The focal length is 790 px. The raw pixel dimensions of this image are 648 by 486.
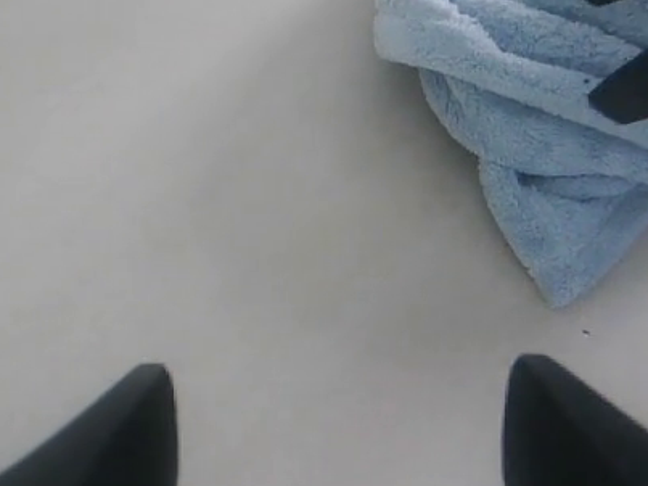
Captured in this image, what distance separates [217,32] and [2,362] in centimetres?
18.2

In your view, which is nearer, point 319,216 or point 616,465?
point 616,465

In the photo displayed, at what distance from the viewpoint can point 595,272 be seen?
0.35 meters

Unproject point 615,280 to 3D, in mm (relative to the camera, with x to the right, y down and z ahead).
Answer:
(130, 17, 353)

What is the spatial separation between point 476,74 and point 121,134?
0.498ft

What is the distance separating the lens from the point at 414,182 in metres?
0.36

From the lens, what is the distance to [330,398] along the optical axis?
30.1 cm

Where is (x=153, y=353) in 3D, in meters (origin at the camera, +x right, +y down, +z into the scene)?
(-0.063, 0.041, 0.296)

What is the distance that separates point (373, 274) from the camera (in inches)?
13.02

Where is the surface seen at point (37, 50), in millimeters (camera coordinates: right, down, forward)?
(-126, -85, 355)

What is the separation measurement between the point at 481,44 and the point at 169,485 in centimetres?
25.0

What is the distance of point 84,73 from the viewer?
1.160 feet

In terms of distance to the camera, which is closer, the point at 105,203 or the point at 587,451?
the point at 587,451

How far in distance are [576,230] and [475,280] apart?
0.05 m

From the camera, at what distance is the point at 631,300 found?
350mm

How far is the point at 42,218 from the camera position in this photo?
0.32 metres

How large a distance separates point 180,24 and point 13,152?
0.332 ft

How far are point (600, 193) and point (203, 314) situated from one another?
182 millimetres

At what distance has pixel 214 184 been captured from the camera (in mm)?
337

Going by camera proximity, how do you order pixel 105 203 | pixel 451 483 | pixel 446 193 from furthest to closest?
pixel 446 193, pixel 105 203, pixel 451 483

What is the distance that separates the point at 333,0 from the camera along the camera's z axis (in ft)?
1.32

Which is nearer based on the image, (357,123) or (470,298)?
(470,298)

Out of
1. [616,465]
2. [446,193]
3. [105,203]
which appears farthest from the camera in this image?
[446,193]
